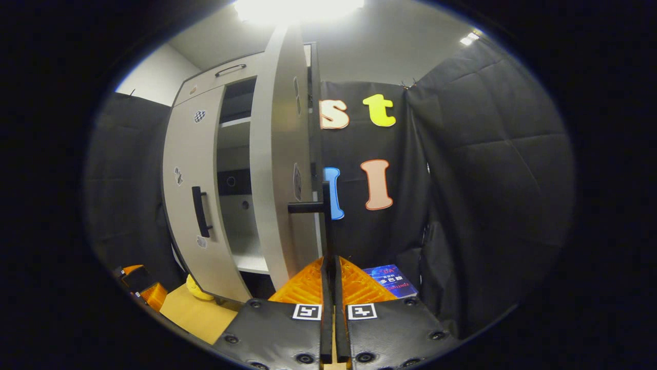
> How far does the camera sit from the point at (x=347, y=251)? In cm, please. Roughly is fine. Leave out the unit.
46
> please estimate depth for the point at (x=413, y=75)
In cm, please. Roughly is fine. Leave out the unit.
43
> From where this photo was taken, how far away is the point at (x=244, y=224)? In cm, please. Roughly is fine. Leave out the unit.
31
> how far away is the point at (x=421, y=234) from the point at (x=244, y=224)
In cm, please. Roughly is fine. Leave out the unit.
48
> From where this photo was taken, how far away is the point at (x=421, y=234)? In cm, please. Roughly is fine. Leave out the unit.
43
